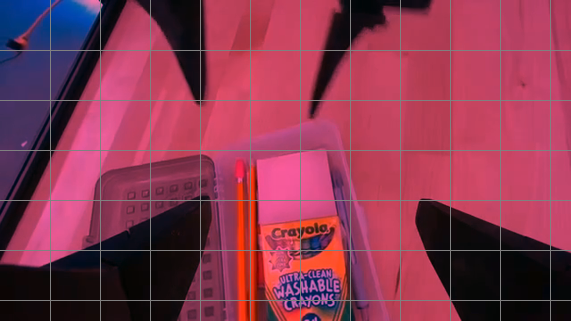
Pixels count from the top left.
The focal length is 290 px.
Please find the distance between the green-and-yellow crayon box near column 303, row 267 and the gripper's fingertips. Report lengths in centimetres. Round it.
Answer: 15
